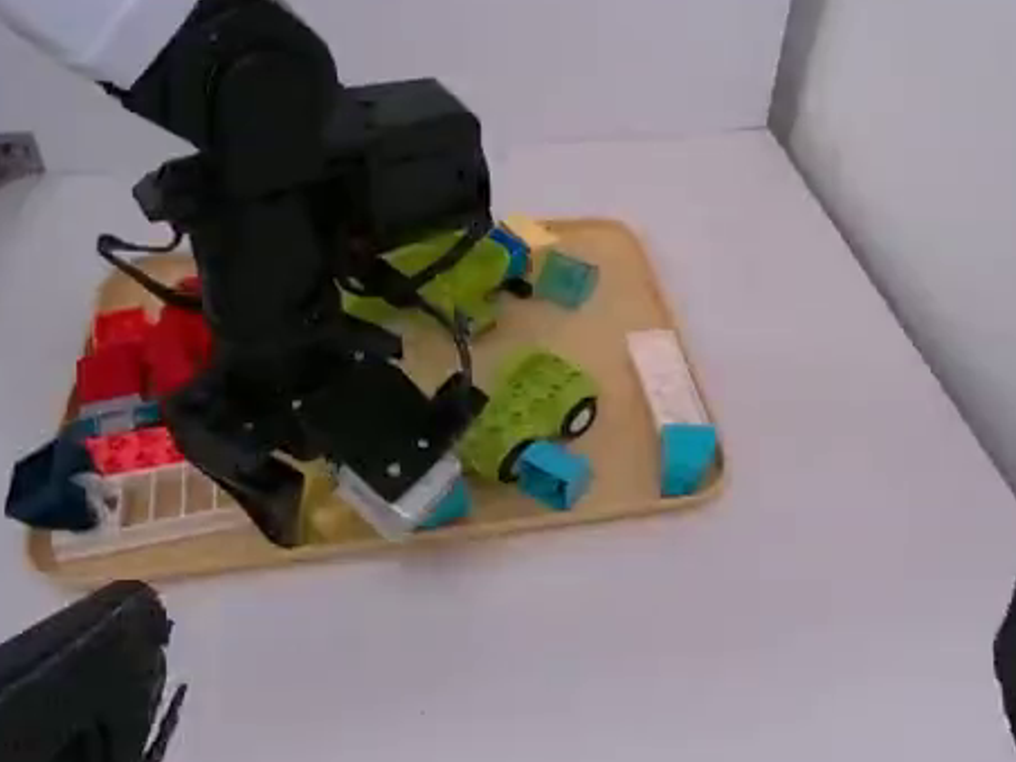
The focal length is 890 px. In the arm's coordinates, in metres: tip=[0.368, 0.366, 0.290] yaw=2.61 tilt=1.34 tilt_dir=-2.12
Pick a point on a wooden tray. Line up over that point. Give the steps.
Wooden tray: pixel (621, 443)
Going straight down, the gripper lands: below the picture
Offset right in the picture ≈ 0.041 m
Offset up in the picture ≈ 0.305 m
Picture right, in the arm's axes = (cos(yaw), sin(yaw)) = (cos(2.61), sin(2.61)) = (-0.862, 0.507)
Picture up, in the arm's axes = (-sin(yaw), cos(yaw)) = (-0.507, -0.862)
Move = offset right × picture right + offset up × picture up = 0.041 × (-0.862, 0.507) + 0.305 × (-0.507, -0.862) = (-0.190, -0.242) m
New position = tip + move = (0.368, 0.366) + (-0.190, -0.242) = (0.178, 0.124) m
Length of the move = √((-0.190)² + (-0.242)²) = 0.308 m
Lined up before moving (within 0.02 m)? 0.308 ≥ 0.02, so no
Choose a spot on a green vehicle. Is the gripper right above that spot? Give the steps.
Green vehicle: pixel (542, 398)
Going straight down, the gripper lands: below the picture
Offset right in the picture ≈ -0.008 m
Offset up in the picture ≈ 0.315 m
Picture right, in the arm's axes = (cos(yaw), sin(yaw)) = (cos(2.61), sin(2.61)) = (-0.862, 0.507)
Picture up, in the arm's axes = (-sin(yaw), cos(yaw)) = (-0.507, -0.862)
Move = offset right × picture right + offset up × picture up = -0.008 × (-0.862, 0.507) + 0.315 × (-0.507, -0.862) = (-0.153, -0.276) m
New position = tip + move = (0.368, 0.366) + (-0.153, -0.276) = (0.215, 0.090) m
Length of the move = √((-0.153)² + (-0.276)²) = 0.316 m
Lined up (within 0.02 m)? 0.316 ≥ 0.02, so no
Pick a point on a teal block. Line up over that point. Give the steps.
Teal block: pixel (686, 443)
Going straight down, the gripper lands: below the picture
Offset right in the picture ≈ 0.073 m
Offset up in the picture ≈ 0.280 m
Picture right, in the arm's axes = (cos(yaw), sin(yaw)) = (cos(2.61), sin(2.61)) = (-0.862, 0.507)
Picture up, in the arm's axes = (-sin(yaw), cos(yaw)) = (-0.507, -0.862)
Move = offset right × picture right + offset up × picture up = 0.073 × (-0.862, 0.507) + 0.280 × (-0.507, -0.862) = (-0.205, -0.204) m
New position = tip + move = (0.368, 0.366) + (-0.205, -0.204) = (0.163, 0.162) m
Length of the move = √((-0.205)² + (-0.204)²) = 0.289 m
Lined up before moving (within 0.02 m)? 0.289 ≥ 0.02, so no
